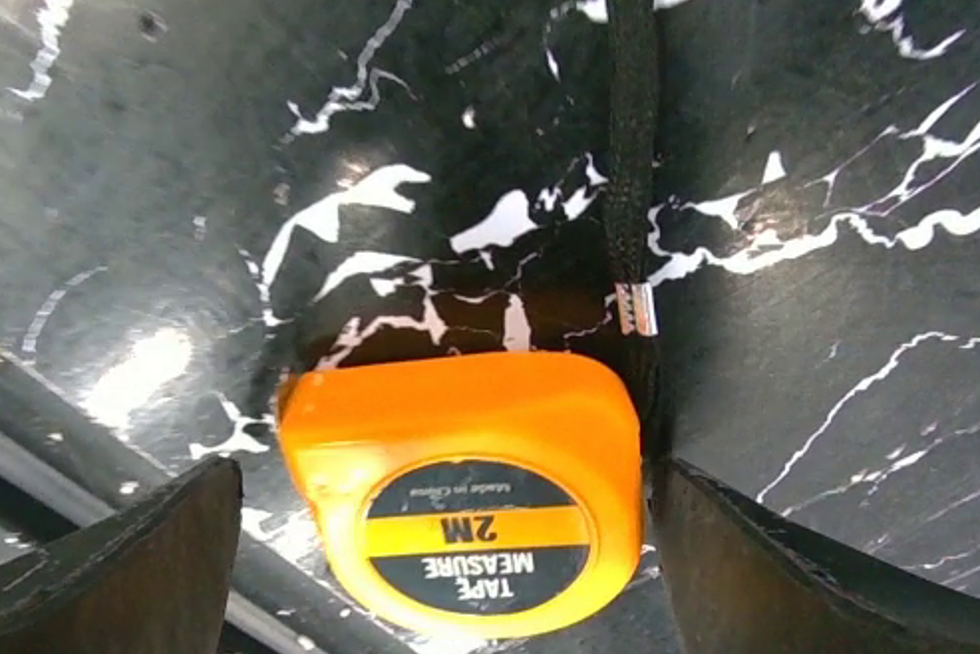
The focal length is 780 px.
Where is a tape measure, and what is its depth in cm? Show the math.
Position in the image: (470, 484)
Endpoints: (311, 506), (640, 487)
Size in the image = √((640 − 311)² + (506 − 487)²) = 330 px
Real size ≈ 5.7 cm
Distance from the camera = focal length × real size ÷ size in the image = 780 × 5.7 ÷ 330 = 13.5 cm
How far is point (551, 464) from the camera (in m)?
0.127
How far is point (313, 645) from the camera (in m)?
0.201
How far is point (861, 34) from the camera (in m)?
0.105
